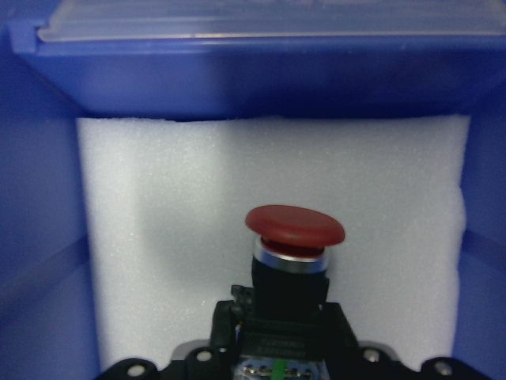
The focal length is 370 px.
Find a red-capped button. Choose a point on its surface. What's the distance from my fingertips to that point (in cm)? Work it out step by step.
Where the fingertips would meet: pixel (283, 323), depth ≈ 16.0 cm
Red-capped button: pixel (292, 226), depth ≈ 13.4 cm
Ahead = object depth - fingertip depth = 13.4 - 16.0 = -2.6 cm
Right of the fingertips ≈ 0.1 cm
Down from the fingertips ≈ -4.5 cm
Distance = √(ahead² + right² + down²) = √((-2.6)² + 0.1² + (-4.5)²) = 5.2 cm
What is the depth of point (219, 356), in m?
0.110
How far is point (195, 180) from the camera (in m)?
0.165
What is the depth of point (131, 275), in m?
0.172
